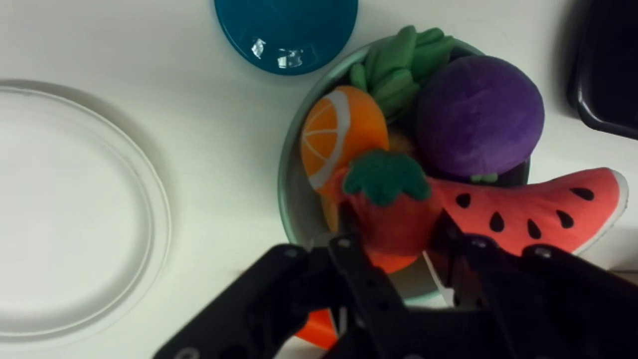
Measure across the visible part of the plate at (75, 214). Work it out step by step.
Actual size ≈ 16.8 cm
Opposite edges: (85, 106), (85, 337)
Size in pixels = 337 − 106 = 231 px
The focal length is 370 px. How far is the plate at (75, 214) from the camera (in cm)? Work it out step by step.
Distance = focal length × actual size ÷ size in pixels = 370 × 16.8 ÷ 231 = 26.9 cm
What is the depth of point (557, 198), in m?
0.17
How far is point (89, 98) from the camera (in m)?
0.24
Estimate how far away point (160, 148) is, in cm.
25.7
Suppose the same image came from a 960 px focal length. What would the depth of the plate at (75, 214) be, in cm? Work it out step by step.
Distance = focal length × actual size ÷ size in pixels = 960 × 16.8 ÷ 231 = 69.8 cm
